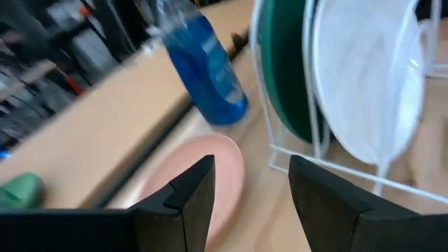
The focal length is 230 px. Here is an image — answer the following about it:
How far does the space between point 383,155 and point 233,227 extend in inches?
8.23

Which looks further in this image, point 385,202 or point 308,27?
point 308,27

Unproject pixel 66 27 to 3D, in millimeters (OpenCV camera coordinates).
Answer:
(-1842, -1161, 2580)

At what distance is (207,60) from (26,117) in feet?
10.905

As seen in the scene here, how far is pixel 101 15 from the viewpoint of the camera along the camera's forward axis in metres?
3.499

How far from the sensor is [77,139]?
2.490 feet

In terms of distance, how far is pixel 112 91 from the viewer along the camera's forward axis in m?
0.991

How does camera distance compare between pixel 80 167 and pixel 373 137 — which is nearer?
pixel 373 137

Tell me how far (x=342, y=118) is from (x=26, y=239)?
26.0cm

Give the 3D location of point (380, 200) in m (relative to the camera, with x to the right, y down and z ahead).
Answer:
(0.044, 0.021, 0.064)

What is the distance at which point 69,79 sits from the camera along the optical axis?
265.9cm

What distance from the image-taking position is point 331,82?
23.7 cm

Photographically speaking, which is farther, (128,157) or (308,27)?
(128,157)

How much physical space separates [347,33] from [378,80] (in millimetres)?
75

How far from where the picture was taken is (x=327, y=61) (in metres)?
0.232

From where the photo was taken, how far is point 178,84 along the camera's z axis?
75.1 centimetres

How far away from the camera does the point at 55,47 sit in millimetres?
2629

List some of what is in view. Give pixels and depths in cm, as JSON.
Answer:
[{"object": "salmon pink plate", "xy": [228, 168], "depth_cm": 36.7}]
